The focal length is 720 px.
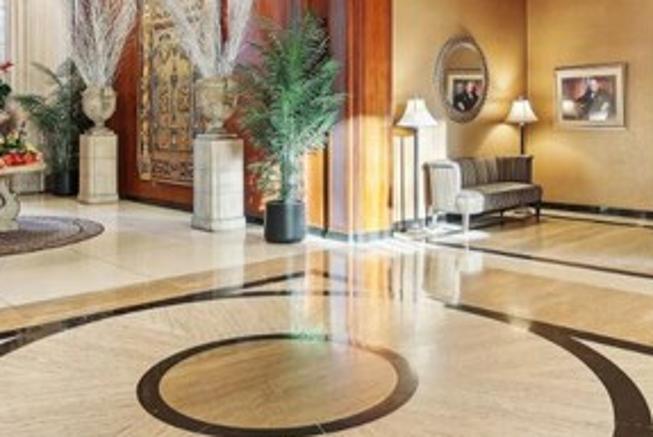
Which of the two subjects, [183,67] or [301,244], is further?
[183,67]

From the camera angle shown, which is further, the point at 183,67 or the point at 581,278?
the point at 183,67

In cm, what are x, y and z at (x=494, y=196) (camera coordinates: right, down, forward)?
(190, -26, 806)

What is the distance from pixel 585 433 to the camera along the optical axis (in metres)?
2.92

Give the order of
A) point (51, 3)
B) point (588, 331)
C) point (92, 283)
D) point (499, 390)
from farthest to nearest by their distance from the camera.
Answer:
point (51, 3)
point (92, 283)
point (588, 331)
point (499, 390)

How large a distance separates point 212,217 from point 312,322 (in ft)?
11.6

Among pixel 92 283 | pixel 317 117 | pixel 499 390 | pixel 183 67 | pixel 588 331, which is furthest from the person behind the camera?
pixel 183 67

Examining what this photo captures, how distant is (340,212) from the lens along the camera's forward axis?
7.13m

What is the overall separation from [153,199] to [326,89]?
4164mm

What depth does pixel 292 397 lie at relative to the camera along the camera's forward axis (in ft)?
10.9

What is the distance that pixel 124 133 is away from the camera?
35.1 feet

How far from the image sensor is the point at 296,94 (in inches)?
263

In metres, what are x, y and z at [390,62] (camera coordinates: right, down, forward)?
(0.65, -1.60, 7.17)

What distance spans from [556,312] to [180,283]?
2.65 m

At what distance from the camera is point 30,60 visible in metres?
11.0

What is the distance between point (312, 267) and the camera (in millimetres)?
5970

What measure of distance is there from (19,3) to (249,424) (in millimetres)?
9786

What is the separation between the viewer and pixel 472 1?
29.0 ft

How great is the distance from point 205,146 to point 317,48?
5.48ft

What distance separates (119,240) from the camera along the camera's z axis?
23.9 feet

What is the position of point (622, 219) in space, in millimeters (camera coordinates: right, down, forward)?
(3699, -4, 8941)

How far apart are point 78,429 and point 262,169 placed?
449 centimetres

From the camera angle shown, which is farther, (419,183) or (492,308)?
(419,183)
